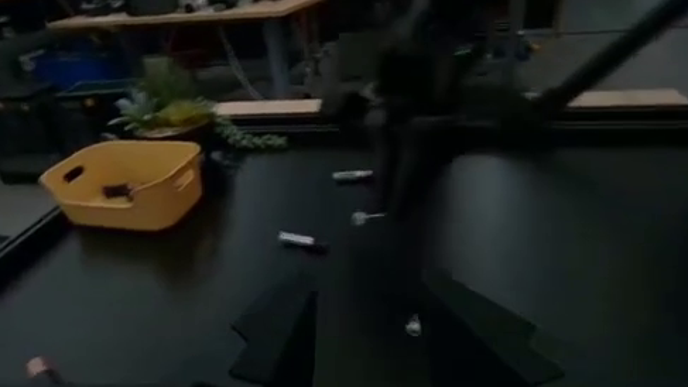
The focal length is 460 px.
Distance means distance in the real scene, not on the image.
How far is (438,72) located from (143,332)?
0.963ft

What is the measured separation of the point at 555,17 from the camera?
148.94 inches

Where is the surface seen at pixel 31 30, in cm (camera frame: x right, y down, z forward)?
(-216.8, -113.4, 307.4)

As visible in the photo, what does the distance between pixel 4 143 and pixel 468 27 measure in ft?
9.54

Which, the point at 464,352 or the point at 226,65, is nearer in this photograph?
the point at 464,352

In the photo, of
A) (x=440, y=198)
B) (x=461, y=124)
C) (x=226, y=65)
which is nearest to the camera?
(x=461, y=124)

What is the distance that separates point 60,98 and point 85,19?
893mm

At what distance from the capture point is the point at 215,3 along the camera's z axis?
2.50 metres

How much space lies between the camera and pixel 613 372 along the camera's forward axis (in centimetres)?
27.8

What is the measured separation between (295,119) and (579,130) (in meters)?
0.36

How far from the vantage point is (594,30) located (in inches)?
144.18

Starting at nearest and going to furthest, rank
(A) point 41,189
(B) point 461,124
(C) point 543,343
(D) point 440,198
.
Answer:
(C) point 543,343
(B) point 461,124
(D) point 440,198
(A) point 41,189

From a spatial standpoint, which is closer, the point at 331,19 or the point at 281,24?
the point at 281,24

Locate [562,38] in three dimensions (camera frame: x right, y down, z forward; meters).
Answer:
(1.740, -1.231, 3.771)

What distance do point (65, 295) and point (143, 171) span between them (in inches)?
7.24

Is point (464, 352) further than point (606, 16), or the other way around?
point (606, 16)

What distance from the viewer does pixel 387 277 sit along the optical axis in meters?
0.37

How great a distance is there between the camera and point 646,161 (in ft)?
1.61

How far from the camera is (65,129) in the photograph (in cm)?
236.8

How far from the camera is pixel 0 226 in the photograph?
6.837 feet

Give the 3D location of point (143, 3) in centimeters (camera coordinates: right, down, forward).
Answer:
(-115.4, -109.1, 259.2)

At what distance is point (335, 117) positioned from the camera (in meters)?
0.40

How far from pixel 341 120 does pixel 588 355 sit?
0.842 feet
